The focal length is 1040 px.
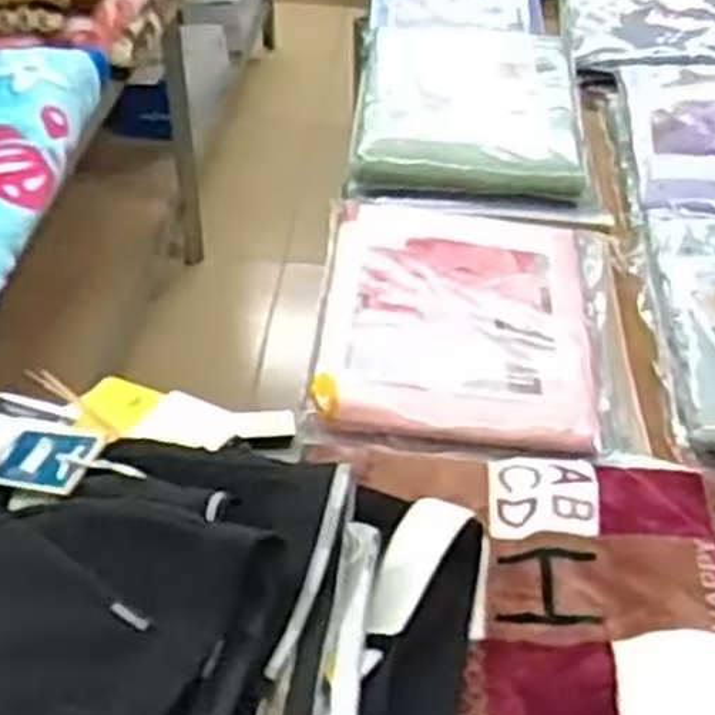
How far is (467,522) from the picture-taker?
2.089ft

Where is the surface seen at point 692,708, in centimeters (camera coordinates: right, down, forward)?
(18.9, 19.7, 57.5)

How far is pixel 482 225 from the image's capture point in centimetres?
116.5

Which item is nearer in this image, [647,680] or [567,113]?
[647,680]

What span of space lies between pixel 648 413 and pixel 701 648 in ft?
1.464

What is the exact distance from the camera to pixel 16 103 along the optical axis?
4.181 ft

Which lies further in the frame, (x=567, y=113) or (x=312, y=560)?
(x=567, y=113)

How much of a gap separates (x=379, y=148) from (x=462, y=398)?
419 mm

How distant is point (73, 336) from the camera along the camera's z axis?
162.4 cm

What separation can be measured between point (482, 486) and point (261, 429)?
160 mm

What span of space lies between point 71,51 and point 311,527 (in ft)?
3.395

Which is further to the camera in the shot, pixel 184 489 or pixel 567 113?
pixel 567 113

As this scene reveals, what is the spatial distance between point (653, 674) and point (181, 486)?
288mm

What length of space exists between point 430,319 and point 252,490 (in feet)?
1.608

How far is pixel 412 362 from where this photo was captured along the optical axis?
957mm

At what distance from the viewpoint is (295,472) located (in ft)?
1.831

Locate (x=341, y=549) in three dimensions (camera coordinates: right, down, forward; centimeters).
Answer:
(-0.8, 9.8, 54.0)

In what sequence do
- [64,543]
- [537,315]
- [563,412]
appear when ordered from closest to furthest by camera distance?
[64,543]
[563,412]
[537,315]

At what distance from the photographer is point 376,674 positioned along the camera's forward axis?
1.817ft

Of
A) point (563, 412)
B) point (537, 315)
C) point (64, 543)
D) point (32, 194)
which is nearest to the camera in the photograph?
point (64, 543)

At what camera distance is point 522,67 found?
55.63 inches

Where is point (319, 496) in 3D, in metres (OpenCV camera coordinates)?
(-0.019, 0.071, 0.542)

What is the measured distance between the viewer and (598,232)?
1.242 metres
